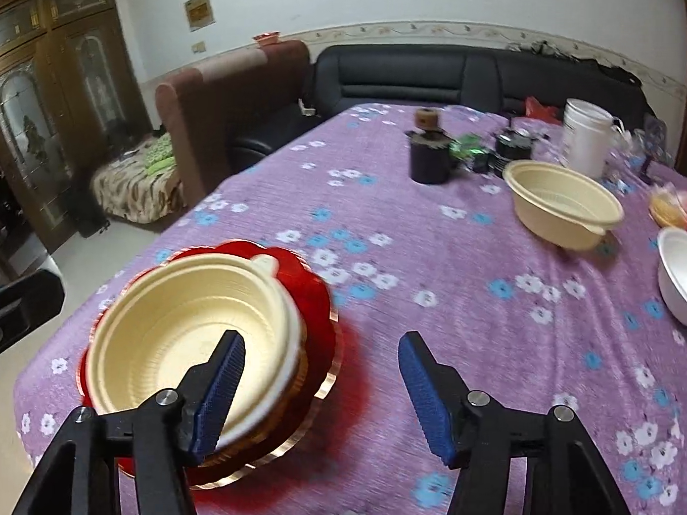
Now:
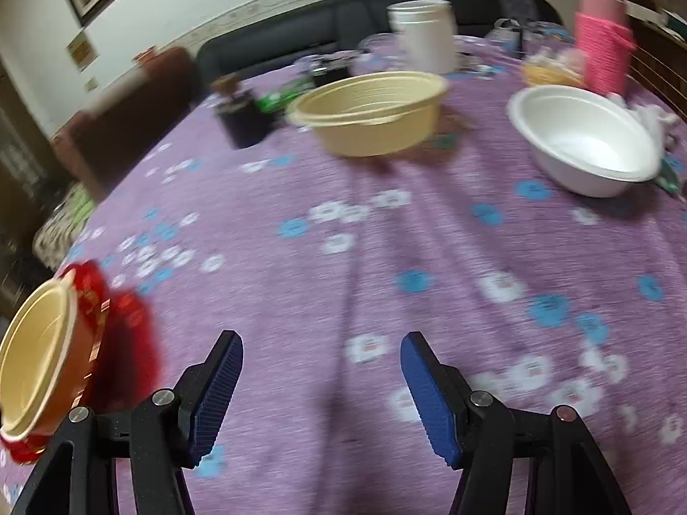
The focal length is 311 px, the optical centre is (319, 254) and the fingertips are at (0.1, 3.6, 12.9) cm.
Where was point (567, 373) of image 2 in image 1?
[663, 437]
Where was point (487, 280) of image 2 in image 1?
[639, 370]
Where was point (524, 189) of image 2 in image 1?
[649, 307]
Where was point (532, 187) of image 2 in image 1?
[653, 307]
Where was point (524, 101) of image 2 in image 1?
[664, 239]
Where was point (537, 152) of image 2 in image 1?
[663, 282]
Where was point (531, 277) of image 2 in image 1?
[654, 373]
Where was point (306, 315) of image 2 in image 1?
[523, 370]
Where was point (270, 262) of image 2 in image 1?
[487, 315]
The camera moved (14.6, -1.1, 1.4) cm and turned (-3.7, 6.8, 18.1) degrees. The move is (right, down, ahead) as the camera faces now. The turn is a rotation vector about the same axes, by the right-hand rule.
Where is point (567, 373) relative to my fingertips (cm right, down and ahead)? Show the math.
Match in image 1: (663, 437)
Lens distortion: too large to triangulate
Depth by eye ≈ 10.4 cm
Right of the camera ≈ 11.7 cm
Down from the camera ≈ 5.6 cm
From the fingertips = (right, down, depth) − fingertips = (11.7, 5.6, 10.4) − (0.1, 3.6, 12.9) = (11.6, 2.0, -2.5) cm
Between the fingers? no
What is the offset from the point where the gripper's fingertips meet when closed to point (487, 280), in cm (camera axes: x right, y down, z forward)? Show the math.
Match in image 1: (639, 370)
Lens distortion: too large to triangulate
Depth by eye ≈ 15.2 cm
Right of the camera ≈ 9.1 cm
Down from the camera ≈ 1.4 cm
From the fingertips = (right, down, depth) − fingertips = (9.1, 1.4, 15.2) − (0.1, 3.6, 12.9) = (9.0, -2.2, 2.3) cm
Between the fingers? no
